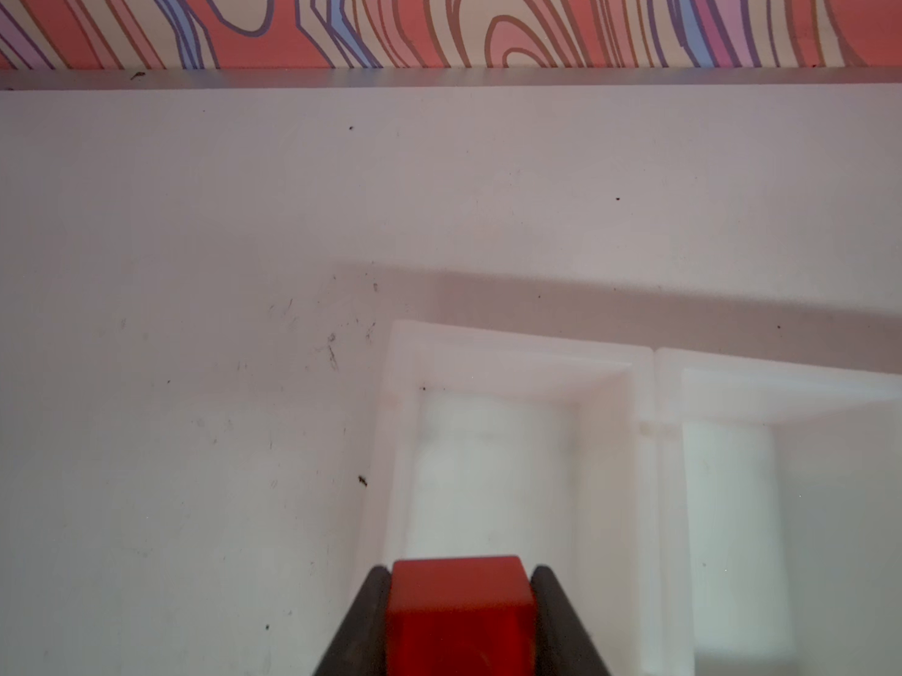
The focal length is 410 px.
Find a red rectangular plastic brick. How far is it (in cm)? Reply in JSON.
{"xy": [460, 623], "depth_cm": 7.4}
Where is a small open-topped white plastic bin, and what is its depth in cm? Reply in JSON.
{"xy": [745, 508], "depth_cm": 24.1}
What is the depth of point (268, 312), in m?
0.27
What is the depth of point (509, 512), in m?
0.24
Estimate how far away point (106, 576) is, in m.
0.23
